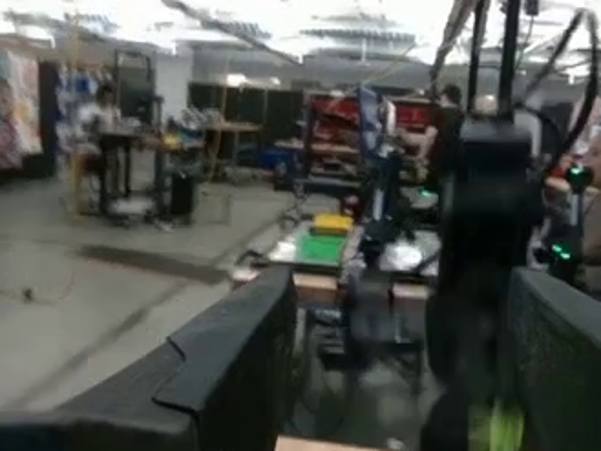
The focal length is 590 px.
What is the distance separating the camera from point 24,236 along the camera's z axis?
17.874 feet

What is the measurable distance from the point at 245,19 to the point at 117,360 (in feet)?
12.49

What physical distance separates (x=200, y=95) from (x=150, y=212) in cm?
129.6

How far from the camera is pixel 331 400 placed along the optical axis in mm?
2552

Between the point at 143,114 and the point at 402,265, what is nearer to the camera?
the point at 402,265

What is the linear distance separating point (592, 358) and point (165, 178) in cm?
621.4

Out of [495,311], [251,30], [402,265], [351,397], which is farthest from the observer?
[251,30]

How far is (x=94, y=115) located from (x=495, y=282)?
20.174ft

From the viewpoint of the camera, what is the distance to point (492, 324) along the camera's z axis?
0.36 meters

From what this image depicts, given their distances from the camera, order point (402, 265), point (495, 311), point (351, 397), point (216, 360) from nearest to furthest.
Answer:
point (216, 360) → point (495, 311) → point (402, 265) → point (351, 397)

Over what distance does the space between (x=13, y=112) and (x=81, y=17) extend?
3.708ft

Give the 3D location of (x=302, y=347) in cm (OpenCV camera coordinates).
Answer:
(1.5, 55.9, 276.5)

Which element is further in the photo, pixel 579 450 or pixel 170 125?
pixel 170 125

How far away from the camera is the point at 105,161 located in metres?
6.12

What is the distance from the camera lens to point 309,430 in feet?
7.59

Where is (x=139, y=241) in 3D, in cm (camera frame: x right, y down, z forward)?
(-143.5, 14.1, 550.8)

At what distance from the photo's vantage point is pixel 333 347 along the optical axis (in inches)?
109.31

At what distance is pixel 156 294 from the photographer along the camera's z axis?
13.936 ft

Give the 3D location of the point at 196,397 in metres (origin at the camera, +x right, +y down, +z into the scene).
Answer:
(-0.010, 0.017, 0.062)

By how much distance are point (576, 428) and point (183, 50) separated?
629.4cm

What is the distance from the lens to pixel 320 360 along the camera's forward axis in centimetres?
275.0

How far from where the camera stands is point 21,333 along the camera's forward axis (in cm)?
352.0

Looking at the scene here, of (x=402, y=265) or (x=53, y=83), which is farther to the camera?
(x=53, y=83)
